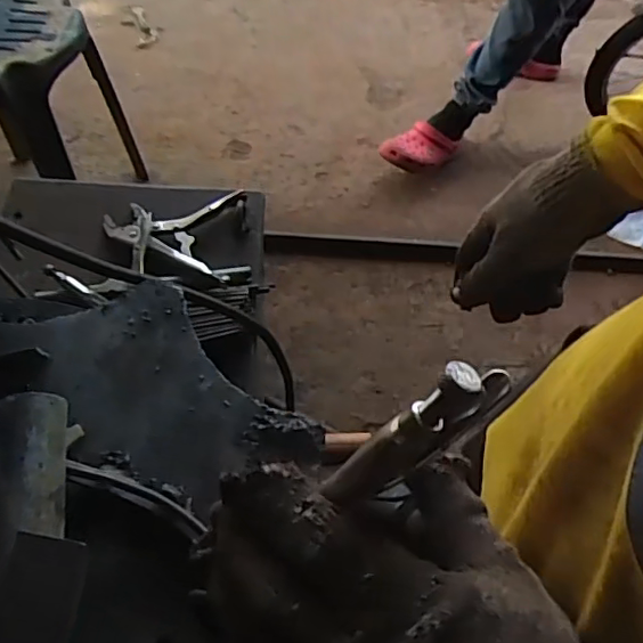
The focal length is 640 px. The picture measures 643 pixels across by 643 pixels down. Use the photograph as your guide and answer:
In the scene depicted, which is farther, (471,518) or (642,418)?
(471,518)

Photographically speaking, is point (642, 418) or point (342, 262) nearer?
point (642, 418)

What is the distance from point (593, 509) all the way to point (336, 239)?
3.920ft

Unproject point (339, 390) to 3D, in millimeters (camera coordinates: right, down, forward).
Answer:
(35, 137, 1278)

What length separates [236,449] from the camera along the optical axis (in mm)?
358

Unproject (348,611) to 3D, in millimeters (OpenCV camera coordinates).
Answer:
(9, 97, 216)

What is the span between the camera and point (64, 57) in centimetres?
107.6

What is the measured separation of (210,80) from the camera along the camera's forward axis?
5.705 ft

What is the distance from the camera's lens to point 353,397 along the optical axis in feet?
4.173

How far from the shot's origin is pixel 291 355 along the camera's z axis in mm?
1289

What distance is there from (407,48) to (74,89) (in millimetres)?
979

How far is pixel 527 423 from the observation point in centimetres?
31.3

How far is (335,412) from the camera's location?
125.0cm

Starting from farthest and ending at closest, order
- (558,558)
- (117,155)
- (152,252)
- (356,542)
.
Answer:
1. (117,155)
2. (152,252)
3. (558,558)
4. (356,542)

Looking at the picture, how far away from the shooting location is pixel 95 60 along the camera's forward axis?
1240 millimetres

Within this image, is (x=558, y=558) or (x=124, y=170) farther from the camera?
(x=124, y=170)

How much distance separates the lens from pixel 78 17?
1.111 m

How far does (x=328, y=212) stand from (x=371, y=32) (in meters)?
0.798

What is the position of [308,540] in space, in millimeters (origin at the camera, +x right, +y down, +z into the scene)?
(-4, 75, 221)

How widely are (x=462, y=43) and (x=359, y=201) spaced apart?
85.5cm

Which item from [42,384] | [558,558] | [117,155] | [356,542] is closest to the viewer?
[356,542]

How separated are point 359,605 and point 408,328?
1.144 metres

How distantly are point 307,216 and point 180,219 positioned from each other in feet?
2.386
